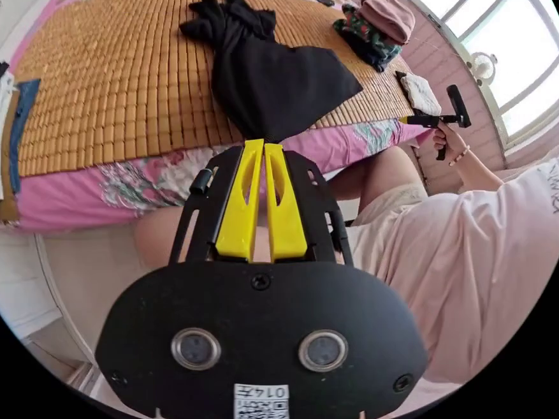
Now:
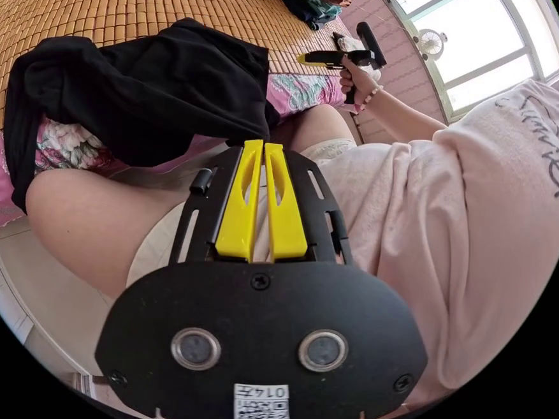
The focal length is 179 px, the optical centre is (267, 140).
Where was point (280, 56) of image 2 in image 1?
[357, 105]
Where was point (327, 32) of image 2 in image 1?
[390, 72]
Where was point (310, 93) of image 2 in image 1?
[383, 137]
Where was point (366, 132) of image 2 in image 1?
[426, 164]
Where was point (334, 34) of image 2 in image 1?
[396, 73]
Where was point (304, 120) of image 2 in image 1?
[377, 164]
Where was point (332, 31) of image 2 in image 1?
[394, 70]
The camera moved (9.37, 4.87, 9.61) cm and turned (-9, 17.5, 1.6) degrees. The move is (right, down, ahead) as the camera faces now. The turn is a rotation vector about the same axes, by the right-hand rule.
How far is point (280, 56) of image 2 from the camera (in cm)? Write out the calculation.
Same point in image 1: (357, 105)
Lens distortion: too large to triangulate
Estimated depth ≈ 59.1 cm
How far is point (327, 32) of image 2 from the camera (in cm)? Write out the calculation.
Same point in image 1: (390, 72)
Lens distortion: too large to triangulate
Estimated depth ≈ 95.0 cm
